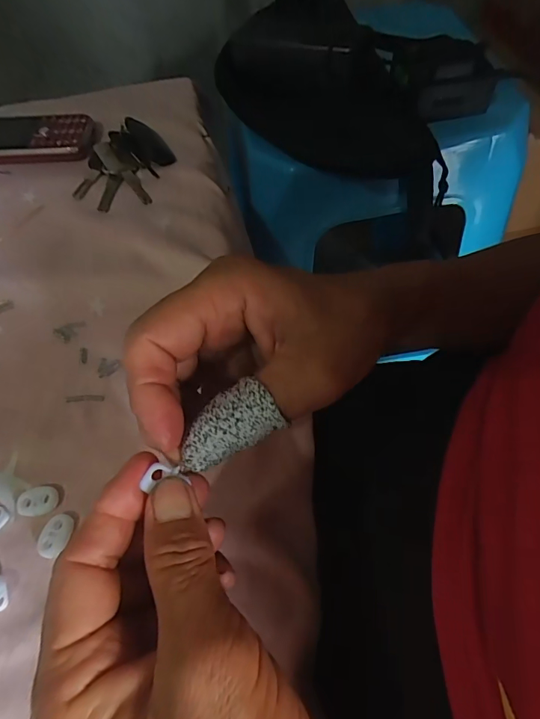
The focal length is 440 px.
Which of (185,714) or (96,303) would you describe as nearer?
(185,714)

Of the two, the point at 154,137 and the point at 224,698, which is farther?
the point at 154,137

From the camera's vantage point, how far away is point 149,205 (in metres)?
0.366

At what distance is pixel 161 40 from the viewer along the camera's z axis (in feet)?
2.022

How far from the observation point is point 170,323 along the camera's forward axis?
6.42 inches

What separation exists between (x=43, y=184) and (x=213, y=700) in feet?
1.313

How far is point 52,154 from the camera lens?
391mm

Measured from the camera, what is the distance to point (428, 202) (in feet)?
1.482

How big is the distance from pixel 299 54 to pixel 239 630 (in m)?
0.448

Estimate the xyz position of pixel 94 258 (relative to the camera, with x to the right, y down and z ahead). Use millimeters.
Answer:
(-130, -75, 330)

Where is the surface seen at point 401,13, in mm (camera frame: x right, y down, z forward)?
(153, -405, 519)

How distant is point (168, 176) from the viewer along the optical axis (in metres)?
0.380

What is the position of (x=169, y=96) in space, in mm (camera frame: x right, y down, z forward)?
(-98, -256, 432)

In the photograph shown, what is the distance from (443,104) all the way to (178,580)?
447mm

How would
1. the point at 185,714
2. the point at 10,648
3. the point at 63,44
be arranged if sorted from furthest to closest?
the point at 63,44, the point at 10,648, the point at 185,714

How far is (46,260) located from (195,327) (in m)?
0.230

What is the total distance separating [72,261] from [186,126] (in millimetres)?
177

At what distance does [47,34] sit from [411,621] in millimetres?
765

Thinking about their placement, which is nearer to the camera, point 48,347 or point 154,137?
point 48,347

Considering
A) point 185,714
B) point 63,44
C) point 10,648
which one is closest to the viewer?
point 185,714

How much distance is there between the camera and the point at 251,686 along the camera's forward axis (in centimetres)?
12.4

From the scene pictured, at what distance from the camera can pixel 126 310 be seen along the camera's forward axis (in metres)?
0.312

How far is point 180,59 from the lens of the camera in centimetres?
63.8
